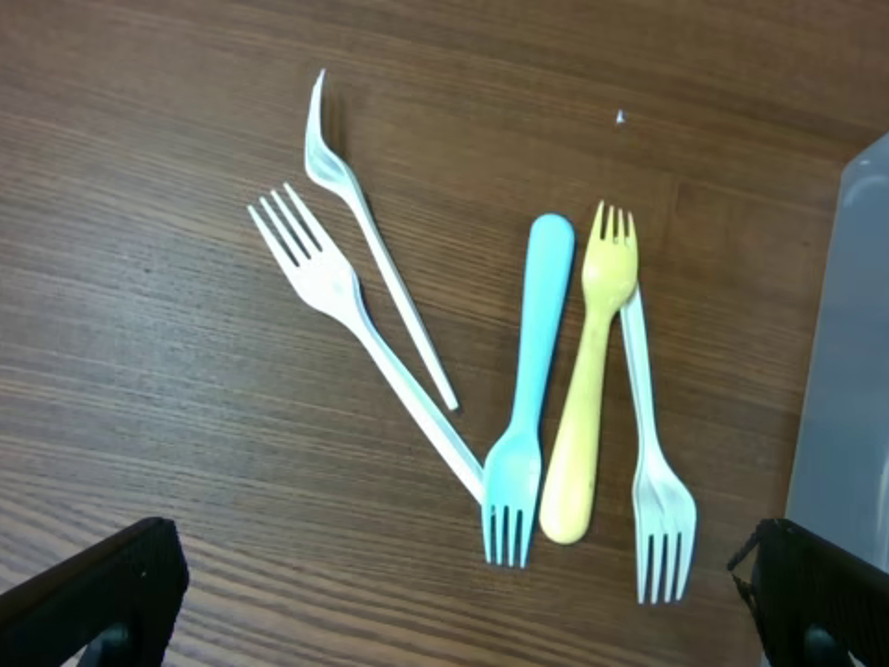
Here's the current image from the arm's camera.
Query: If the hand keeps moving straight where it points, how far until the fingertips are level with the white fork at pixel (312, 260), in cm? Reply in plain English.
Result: Moving straight along its axis, the tool tip reaches the level of the white fork at pixel (312, 260) after 18.9 centimetres.
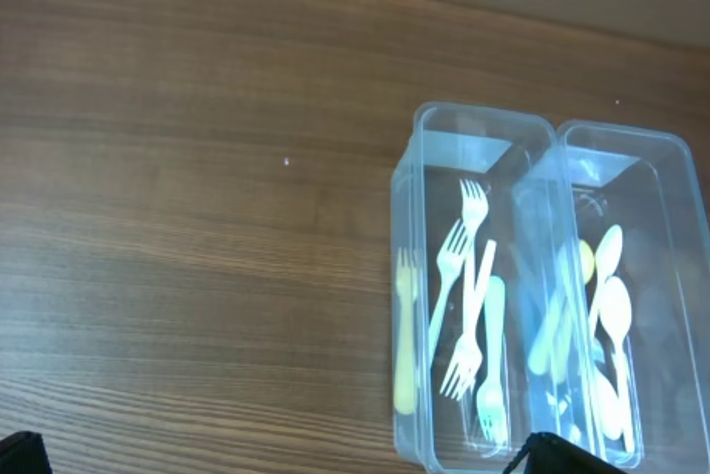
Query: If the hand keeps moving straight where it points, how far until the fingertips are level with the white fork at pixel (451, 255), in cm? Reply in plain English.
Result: Moving straight along its axis, the tool tip reaches the level of the white fork at pixel (451, 255) after 39.5 centimetres.
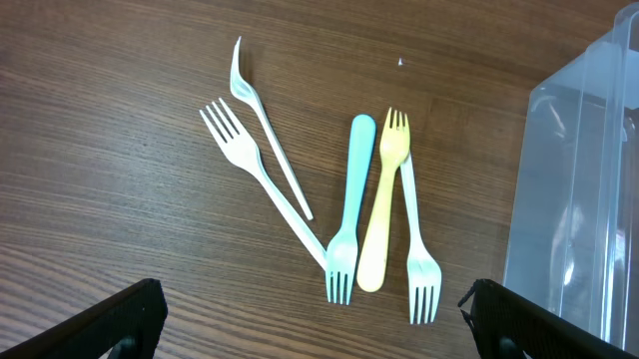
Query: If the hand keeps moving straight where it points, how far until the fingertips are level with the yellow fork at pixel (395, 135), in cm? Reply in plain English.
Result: Moving straight along its axis, the tool tip reaches the level of the yellow fork at pixel (395, 135) after 20.0 centimetres.
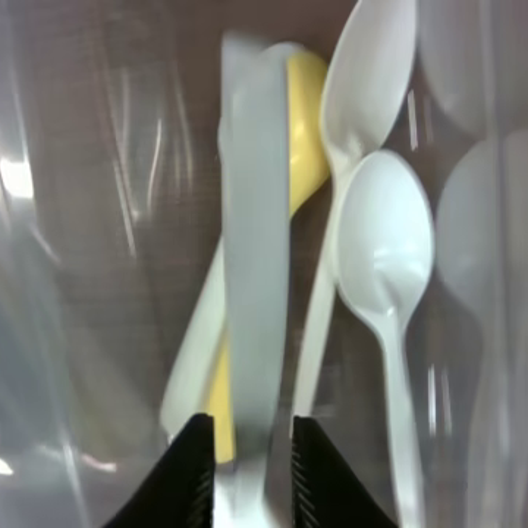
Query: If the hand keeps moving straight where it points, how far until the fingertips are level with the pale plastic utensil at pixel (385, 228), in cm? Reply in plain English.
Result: Moving straight along its axis, the tool tip reaches the level of the pale plastic utensil at pixel (385, 228) after 7.5 centimetres.
